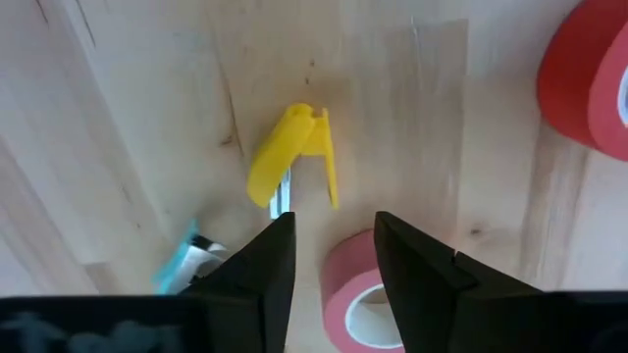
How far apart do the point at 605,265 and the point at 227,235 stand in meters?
0.190

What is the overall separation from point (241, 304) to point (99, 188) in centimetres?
11.6

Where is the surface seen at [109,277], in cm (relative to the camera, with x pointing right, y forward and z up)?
(-9.8, 15.4, -4.9)

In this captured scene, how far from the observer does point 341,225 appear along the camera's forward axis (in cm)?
14.5

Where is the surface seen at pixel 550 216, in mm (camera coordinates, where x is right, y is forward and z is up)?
(110, 146, -19)

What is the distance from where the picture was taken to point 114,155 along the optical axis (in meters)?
0.126

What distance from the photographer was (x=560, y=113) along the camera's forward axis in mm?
114

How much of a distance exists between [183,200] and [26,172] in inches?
2.45

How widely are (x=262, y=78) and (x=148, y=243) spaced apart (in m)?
0.092

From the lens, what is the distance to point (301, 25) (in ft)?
0.355

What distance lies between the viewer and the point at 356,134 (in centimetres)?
12.6

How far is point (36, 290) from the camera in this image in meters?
0.157

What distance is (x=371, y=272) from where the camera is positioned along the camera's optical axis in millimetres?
126

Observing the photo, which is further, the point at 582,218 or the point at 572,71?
the point at 582,218

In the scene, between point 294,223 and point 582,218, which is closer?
point 294,223

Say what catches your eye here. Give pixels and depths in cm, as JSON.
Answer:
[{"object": "yellow stapler remover", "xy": [292, 156], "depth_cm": 12.1}, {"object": "pink tape roll", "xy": [355, 287], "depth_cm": 12.9}, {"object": "red tape roll", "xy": [589, 79], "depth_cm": 9.8}]

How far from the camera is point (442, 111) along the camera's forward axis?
0.402 feet

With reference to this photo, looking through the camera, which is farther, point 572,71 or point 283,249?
point 572,71
